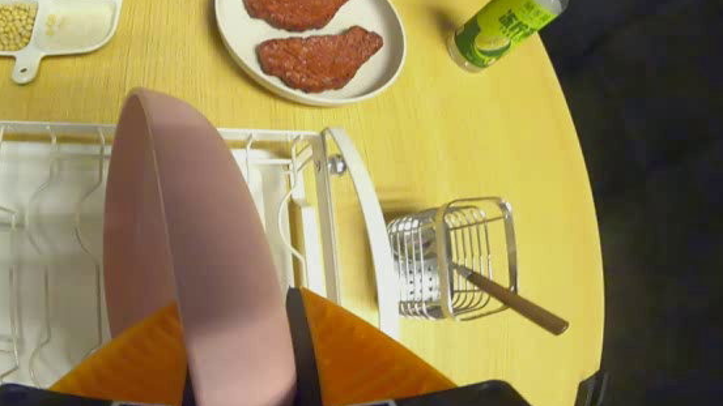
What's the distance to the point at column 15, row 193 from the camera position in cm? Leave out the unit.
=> 23.5
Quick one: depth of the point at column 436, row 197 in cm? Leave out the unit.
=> 41.8
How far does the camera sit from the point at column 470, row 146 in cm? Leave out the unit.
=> 45.5
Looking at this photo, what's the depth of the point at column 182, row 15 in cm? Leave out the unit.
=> 33.8
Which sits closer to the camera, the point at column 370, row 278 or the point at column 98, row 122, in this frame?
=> point at column 98, row 122
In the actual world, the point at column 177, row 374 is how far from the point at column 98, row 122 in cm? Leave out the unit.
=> 28.2
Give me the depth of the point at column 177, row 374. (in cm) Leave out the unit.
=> 8.8
